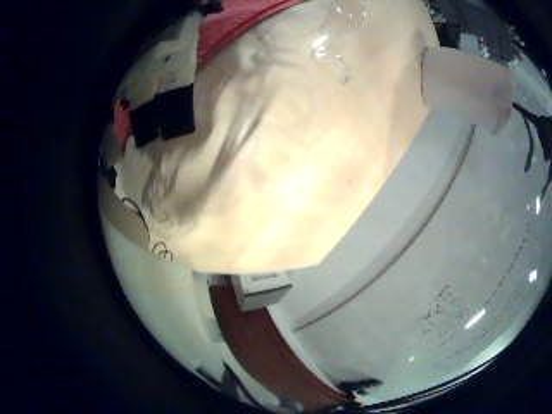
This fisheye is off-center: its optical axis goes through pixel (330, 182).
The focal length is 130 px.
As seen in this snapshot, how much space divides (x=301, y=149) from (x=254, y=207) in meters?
0.091

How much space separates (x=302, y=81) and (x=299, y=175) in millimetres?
104

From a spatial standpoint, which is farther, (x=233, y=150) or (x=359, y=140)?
(x=359, y=140)

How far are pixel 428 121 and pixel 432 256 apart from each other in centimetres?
81.8

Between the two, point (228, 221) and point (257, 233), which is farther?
point (257, 233)

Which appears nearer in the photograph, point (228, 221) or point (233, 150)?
point (233, 150)

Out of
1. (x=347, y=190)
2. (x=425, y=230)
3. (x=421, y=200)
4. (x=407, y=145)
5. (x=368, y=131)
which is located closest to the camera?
(x=368, y=131)

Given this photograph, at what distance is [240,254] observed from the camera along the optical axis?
0.532 feet

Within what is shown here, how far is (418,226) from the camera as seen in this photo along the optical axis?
59.8 cm

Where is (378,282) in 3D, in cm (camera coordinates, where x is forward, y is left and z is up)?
(61.1, -27.8, -58.3)

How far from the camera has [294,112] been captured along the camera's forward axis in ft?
0.381

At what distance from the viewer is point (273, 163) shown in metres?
0.131

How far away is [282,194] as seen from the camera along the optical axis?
0.517 feet

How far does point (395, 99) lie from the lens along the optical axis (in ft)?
0.620

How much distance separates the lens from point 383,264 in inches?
25.01

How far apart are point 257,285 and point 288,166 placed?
1045mm

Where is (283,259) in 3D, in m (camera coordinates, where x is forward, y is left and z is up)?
(0.237, 0.099, -0.162)

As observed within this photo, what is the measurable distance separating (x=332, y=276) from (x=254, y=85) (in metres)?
1.019

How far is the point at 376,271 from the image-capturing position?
2.108ft

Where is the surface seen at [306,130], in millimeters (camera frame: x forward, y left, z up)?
(134, 27, 57)

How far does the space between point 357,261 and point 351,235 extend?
171 millimetres

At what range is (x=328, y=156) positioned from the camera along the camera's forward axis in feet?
0.560

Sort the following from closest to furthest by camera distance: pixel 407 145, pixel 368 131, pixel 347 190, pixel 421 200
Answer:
pixel 368 131 < pixel 347 190 < pixel 407 145 < pixel 421 200
